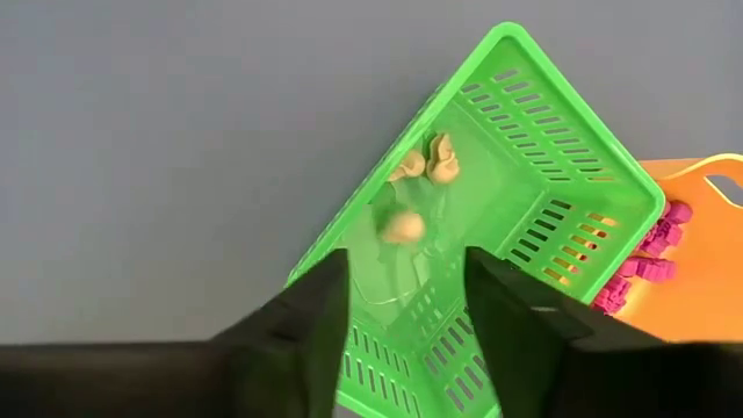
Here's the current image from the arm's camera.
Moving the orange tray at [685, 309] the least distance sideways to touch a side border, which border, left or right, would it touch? Right.
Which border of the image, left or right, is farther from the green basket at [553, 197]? Left.
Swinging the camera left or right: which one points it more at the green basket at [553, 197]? Right.
